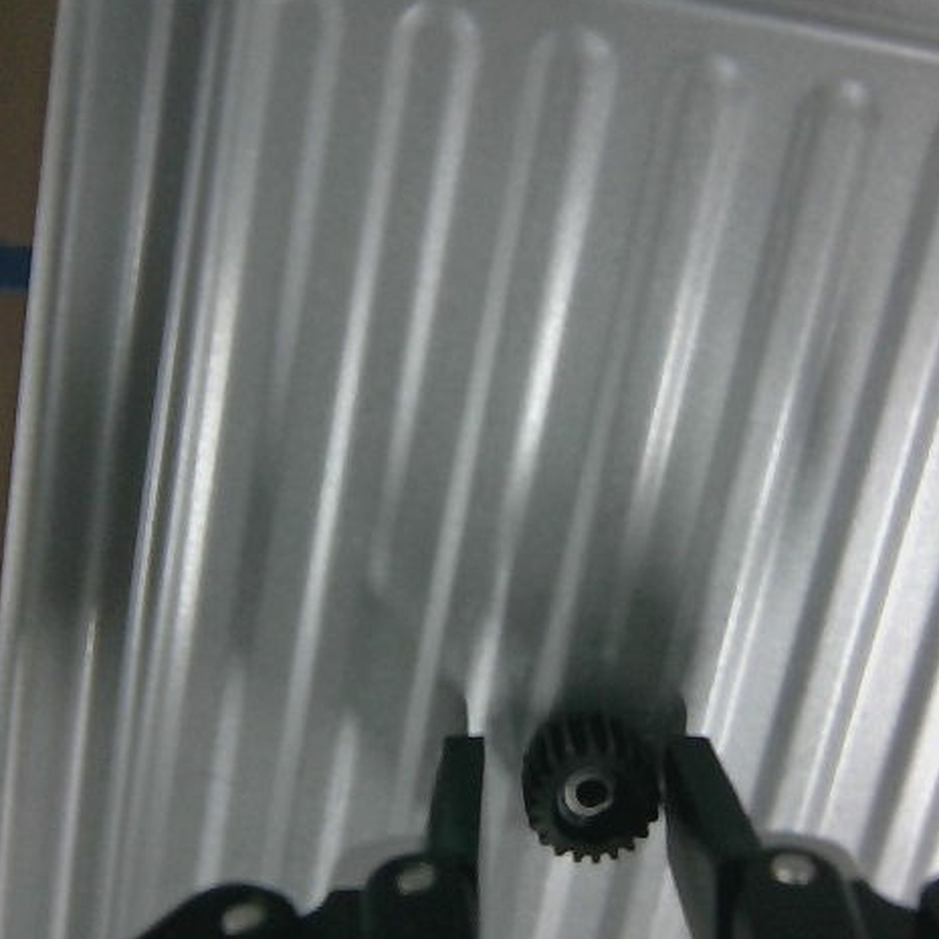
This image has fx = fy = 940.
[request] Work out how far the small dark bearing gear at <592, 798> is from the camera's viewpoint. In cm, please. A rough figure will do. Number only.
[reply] 15
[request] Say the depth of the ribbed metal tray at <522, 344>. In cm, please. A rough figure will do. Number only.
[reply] 15
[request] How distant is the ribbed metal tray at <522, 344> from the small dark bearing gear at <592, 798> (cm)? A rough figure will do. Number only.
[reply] 7
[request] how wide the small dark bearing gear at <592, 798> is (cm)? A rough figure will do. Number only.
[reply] 2
